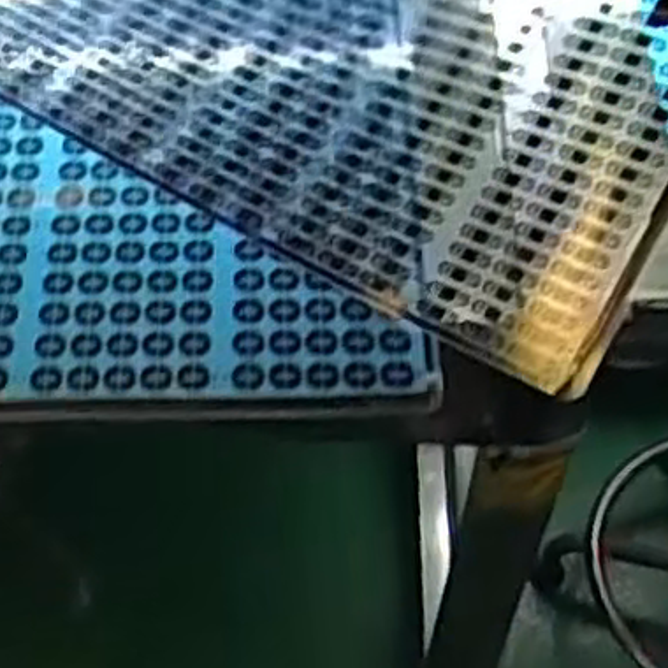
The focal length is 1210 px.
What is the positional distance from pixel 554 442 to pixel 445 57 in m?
0.280

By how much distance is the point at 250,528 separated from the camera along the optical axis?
1.319m

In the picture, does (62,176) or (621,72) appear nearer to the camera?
(621,72)

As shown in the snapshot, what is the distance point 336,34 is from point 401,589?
0.767 meters

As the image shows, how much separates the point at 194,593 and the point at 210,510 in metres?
0.094

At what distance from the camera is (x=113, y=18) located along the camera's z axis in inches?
32.33

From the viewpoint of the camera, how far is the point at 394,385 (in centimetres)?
66.3

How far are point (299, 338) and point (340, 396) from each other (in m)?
0.043

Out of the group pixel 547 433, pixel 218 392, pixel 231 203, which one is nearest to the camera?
pixel 218 392

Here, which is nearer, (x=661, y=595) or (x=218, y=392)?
(x=218, y=392)

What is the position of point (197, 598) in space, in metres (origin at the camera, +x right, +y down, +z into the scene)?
(-0.147, 0.284, 1.308)

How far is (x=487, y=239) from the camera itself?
676 millimetres

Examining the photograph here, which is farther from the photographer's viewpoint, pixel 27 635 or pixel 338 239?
pixel 27 635

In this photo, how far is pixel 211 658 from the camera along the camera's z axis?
132.0 centimetres

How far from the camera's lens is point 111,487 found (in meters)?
1.236

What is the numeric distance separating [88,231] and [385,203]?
17.9 cm

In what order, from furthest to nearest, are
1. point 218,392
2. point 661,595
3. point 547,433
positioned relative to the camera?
point 661,595, point 547,433, point 218,392

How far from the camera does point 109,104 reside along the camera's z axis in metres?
0.779

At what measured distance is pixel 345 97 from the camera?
29.66 inches

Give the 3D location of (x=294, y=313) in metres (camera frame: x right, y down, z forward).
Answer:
(-0.023, -0.012, 0.687)

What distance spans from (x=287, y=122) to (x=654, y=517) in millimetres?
1034

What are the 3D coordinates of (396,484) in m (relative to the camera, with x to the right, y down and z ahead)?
(0.068, 0.166, 1.364)

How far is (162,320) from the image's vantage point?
26.90 inches
